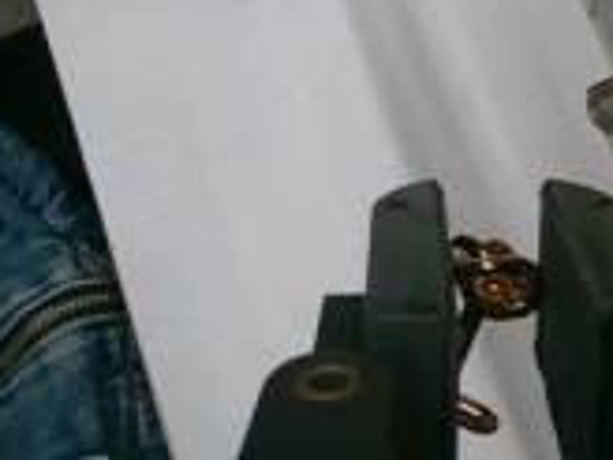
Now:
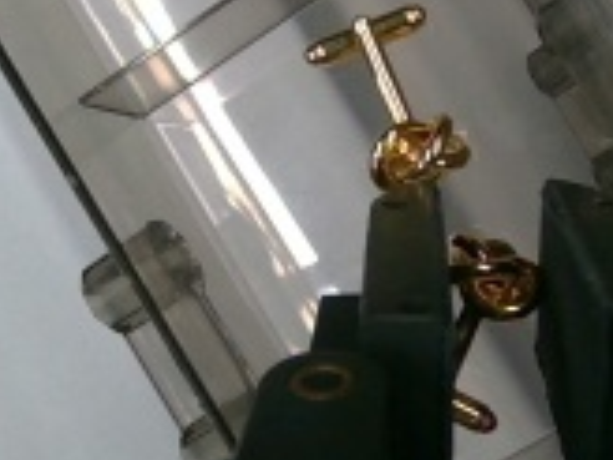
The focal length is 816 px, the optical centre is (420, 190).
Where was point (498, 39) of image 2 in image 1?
out of view
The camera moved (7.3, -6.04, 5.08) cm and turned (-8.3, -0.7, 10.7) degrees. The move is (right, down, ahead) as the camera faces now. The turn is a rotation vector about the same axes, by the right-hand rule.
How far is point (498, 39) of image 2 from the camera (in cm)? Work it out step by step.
Match in image 1: out of view, so can't triangulate
Depth ≈ 18.5 cm
